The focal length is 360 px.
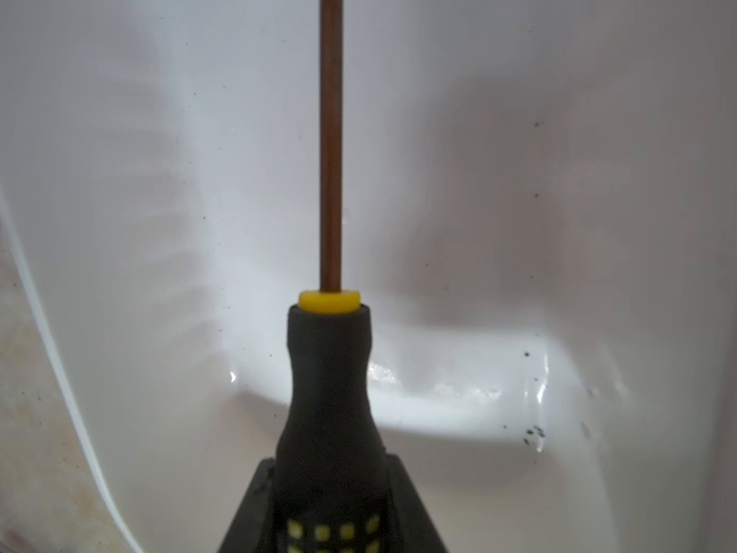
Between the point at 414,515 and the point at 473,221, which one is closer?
the point at 414,515

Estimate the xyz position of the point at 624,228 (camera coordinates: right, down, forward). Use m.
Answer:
(0.064, -0.011, 0.101)

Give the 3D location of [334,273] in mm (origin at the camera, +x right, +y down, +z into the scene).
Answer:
(-8, -1, 83)

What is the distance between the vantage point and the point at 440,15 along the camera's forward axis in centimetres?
10.4

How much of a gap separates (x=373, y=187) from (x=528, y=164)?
0.045 meters

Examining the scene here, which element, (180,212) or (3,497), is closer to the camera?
(180,212)

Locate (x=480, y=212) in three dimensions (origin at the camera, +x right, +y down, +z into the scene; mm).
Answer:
(33, -18, 115)

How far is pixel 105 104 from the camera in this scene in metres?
0.109

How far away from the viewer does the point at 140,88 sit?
0.118 metres

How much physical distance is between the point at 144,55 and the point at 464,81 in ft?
0.355

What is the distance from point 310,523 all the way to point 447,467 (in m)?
0.089

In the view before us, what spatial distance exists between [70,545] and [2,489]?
103 mm

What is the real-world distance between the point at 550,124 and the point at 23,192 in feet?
0.485

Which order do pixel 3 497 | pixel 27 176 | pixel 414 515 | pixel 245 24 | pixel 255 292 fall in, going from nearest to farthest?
pixel 414 515
pixel 27 176
pixel 245 24
pixel 255 292
pixel 3 497

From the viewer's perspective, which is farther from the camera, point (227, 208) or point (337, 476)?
point (227, 208)

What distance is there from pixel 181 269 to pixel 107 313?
0.031 meters

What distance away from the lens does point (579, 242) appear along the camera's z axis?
10.7 cm

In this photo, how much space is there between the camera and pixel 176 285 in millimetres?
132

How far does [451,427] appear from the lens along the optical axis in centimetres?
13.7

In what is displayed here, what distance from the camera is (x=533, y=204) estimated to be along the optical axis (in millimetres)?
110

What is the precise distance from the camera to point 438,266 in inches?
4.84

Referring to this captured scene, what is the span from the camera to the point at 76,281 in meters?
0.102

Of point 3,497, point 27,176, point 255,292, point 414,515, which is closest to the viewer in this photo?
point 414,515
